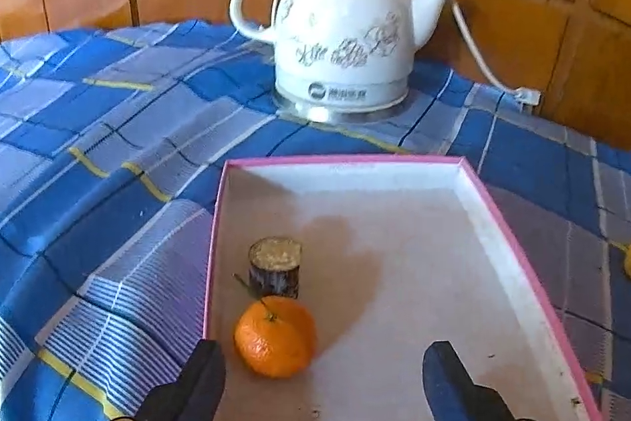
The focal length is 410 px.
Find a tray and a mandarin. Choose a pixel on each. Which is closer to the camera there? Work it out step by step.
Tray: pixel (519, 300), depth: about 23.5 cm
Mandarin: pixel (275, 337), depth: about 18.7 cm
Compare the depths: 18.7 < 23.5
Closer: mandarin
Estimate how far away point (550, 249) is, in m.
0.29
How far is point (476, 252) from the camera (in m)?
0.28
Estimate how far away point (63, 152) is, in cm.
32.8
